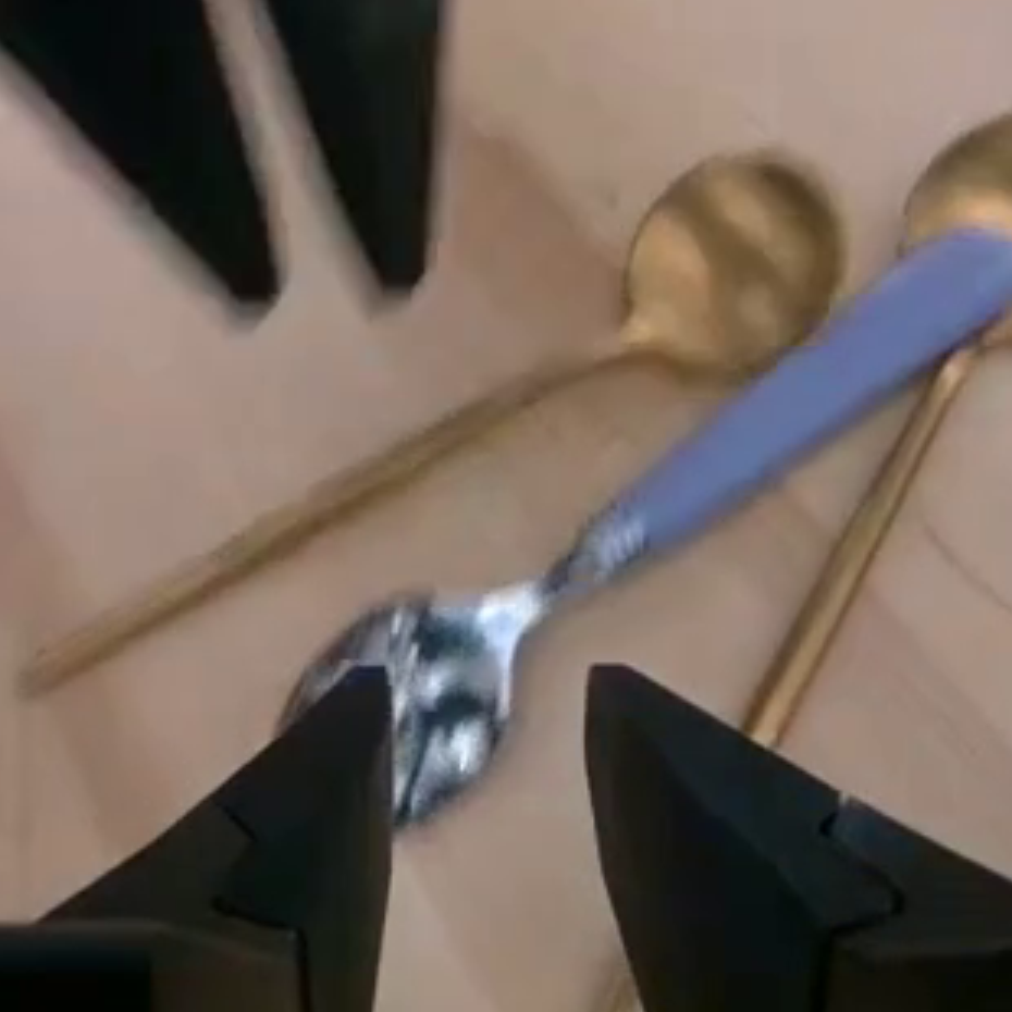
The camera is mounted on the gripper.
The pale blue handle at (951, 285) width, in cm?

About 1.6cm, judging by the image.

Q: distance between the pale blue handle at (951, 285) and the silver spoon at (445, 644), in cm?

Around 11.2cm.

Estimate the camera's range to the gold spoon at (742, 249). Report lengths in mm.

It's 200mm away.

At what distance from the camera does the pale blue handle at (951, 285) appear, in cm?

It's about 18.9cm away.

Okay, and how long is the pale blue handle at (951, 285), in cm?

My estimate is 8.7cm.

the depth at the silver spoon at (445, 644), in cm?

I'd estimate 19.3cm.

